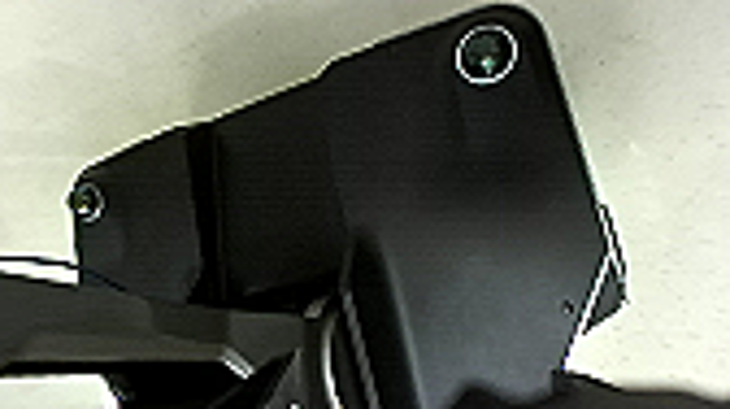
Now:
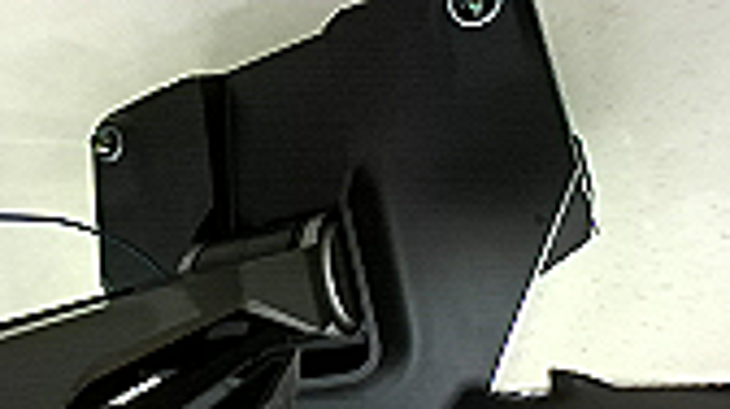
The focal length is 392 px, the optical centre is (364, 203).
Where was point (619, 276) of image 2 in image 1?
[642, 324]
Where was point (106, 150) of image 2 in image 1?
[84, 210]
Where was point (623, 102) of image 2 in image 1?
[644, 138]
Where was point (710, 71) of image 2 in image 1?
out of view
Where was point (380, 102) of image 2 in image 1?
[382, 168]
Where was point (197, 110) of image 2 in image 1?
[181, 168]
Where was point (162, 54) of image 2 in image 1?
[147, 83]
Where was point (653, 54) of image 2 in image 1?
[677, 86]
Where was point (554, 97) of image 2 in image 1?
[580, 167]
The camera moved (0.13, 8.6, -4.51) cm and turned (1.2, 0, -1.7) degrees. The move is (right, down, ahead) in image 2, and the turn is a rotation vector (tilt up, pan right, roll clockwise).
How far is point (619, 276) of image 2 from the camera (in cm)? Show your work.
Match in image 1: (642, 324)
Lens distortion: small
With the camera's turn undone = (642, 324) rotated by (-1.2, 0, 1.7) degrees = (640, 341)
Disparity in y = 341 - 276 = 65 px
Pixels from centre = 341 - 203 = 138 px
Depth = (focal length · move down - pixels from centre · move ahead) / disparity = (392 · 8.6 - 138 · (-4.51)) / 65 = (3371.2 - (-622.38)) / 65 = 3993.58 / 65 = 61.4 cm
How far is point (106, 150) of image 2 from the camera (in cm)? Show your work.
Match in image 1: (84, 210)
Lens distortion: small
With the camera's turn undone = (84, 210) rotated by (-1.2, 0, 1.7) degrees = (84, 210)
Disparity in y = 210 - 150 = 60 px
Pixels from centre = 210 - 203 = 7 px
Depth = (focal length · move down - pixels from centre · move ahead) / disparity = (392 · 8.6 - 7 · (-4.51)) / 60 = (3371.2 - (-31.57)) / 60 = 3402.77 / 60 = 56.7 cm
